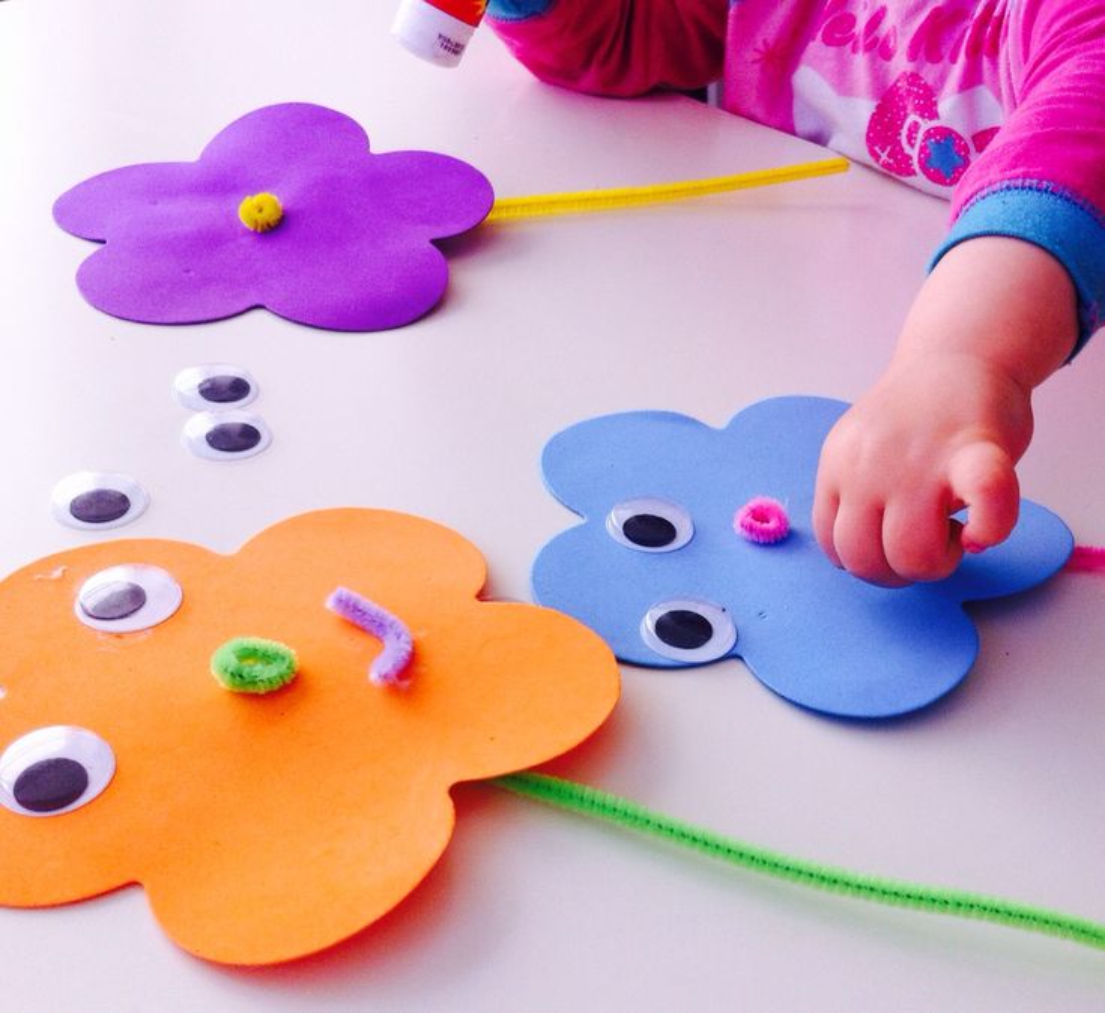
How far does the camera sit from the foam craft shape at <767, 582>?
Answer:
61 centimetres.
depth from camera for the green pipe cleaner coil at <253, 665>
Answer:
56 centimetres.
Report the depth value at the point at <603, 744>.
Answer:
56 centimetres.
